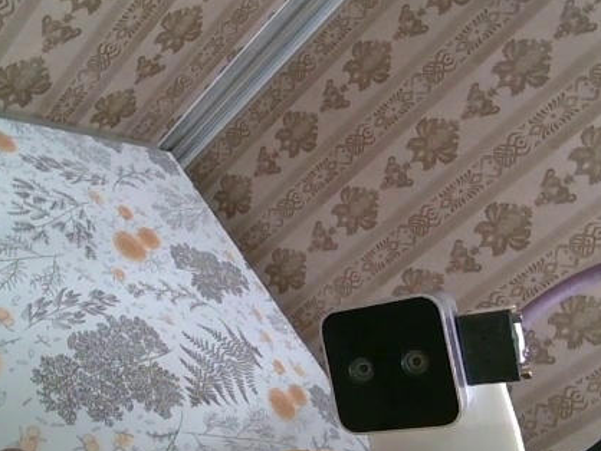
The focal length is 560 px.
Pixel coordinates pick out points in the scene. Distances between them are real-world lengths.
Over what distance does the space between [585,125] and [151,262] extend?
51.7cm

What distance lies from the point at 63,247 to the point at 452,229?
458mm

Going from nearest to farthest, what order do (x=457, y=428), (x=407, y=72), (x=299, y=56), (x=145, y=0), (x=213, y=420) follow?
(x=457, y=428)
(x=213, y=420)
(x=145, y=0)
(x=407, y=72)
(x=299, y=56)

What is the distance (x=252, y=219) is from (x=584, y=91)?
46.2 centimetres

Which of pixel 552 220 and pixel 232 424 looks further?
pixel 552 220

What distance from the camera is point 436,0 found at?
732 millimetres

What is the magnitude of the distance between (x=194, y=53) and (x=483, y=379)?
67.8cm

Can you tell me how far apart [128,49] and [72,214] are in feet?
0.748

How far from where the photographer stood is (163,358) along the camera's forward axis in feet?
1.689

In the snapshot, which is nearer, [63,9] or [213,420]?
[213,420]

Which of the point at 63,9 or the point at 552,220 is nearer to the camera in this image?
the point at 63,9

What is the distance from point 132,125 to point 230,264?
245mm

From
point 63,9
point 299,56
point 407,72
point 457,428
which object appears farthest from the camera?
point 299,56

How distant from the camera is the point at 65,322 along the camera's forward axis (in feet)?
1.492

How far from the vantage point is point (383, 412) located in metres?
0.174

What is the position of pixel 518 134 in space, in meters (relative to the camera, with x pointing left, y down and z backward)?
(-0.263, -0.109, -0.686)

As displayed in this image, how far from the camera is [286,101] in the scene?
2.687 feet

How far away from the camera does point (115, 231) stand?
59.9 cm

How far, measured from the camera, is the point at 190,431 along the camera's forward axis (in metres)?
0.475

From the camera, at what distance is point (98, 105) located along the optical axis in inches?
28.37

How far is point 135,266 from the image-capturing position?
1.911 ft

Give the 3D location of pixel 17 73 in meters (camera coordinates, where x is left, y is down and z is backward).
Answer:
(0.299, -0.160, -0.603)

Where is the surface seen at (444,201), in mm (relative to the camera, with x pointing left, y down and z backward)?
(-184, -29, -720)
